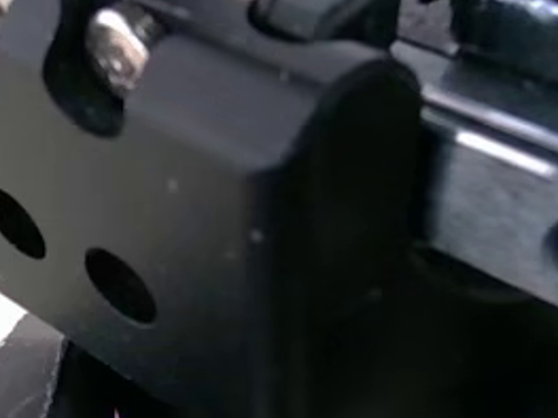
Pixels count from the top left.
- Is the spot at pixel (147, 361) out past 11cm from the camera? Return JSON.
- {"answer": false}
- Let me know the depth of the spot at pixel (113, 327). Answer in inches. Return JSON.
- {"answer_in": 2.2}
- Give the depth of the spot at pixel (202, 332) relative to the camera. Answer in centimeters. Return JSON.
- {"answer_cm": 5.2}
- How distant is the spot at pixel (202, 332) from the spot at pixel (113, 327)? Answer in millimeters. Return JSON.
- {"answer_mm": 8}
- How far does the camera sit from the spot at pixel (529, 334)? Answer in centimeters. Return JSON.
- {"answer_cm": 6.9}
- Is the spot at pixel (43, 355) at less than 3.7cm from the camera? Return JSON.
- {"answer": false}
